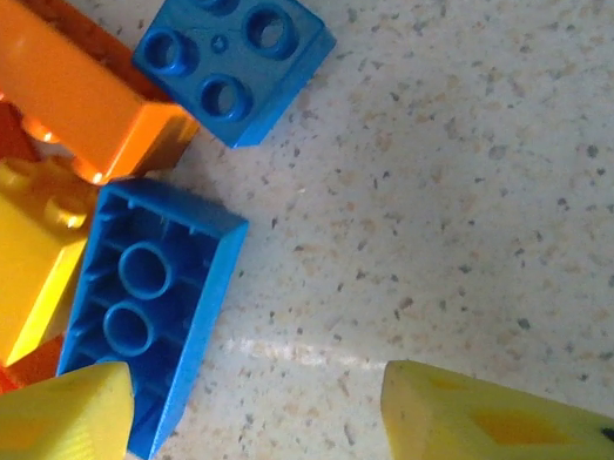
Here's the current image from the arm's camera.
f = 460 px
**Question:** Wedging a spacer between the small yellow brick at (2, 263) and the square blue brick at (230, 40), should it be placed just left or right of the small yellow brick at (2, 263) in the image?
**Answer:** right

**Question:** If the photo were cut along a vertical line running between the square blue brick at (230, 40) and the long orange brick at (38, 62), which piece would hold the long orange brick at (38, 62), the left or right one?
**Answer:** left

**Question:** If a printed copy of the photo were rotated by 180 degrees once, where would the upturned blue brick at (155, 304) be, left or right?
**Answer:** right

**Question:** If I tell a helper to swap the upturned blue brick at (155, 304) with the long orange brick at (38, 62), in which direction would they carry the long orange brick at (38, 62) across the image, left or right?
**Answer:** right

**Question:** Suppose the image is mirrored across its vertical midline. Is the small yellow brick at (2, 263) then right or left of centre?
**Answer:** right

